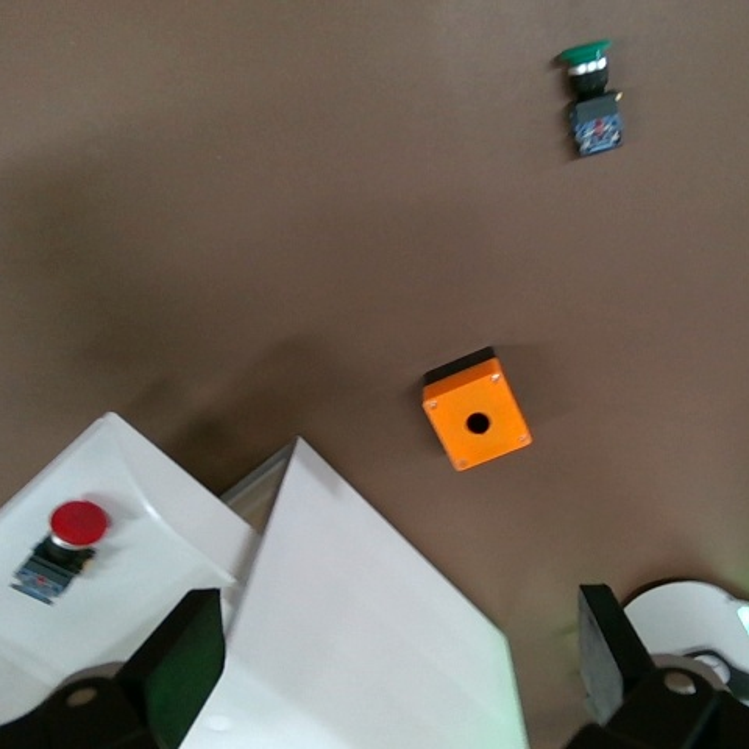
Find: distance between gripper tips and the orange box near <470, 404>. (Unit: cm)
36.4 cm.
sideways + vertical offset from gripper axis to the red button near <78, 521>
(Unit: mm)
247 mm left; 75 mm down.
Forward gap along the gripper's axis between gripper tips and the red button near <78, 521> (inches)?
10.3 in.
